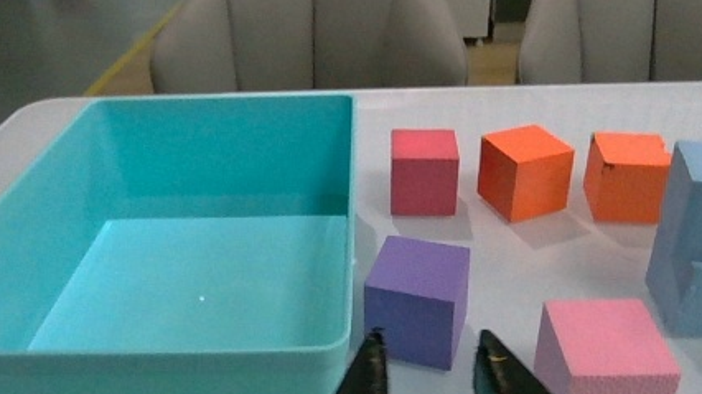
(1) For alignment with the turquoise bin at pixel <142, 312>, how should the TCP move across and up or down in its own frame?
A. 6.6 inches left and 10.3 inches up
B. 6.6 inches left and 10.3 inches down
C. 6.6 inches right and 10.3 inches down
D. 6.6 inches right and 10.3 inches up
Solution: B.
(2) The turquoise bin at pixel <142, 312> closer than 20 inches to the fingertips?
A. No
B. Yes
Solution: B.
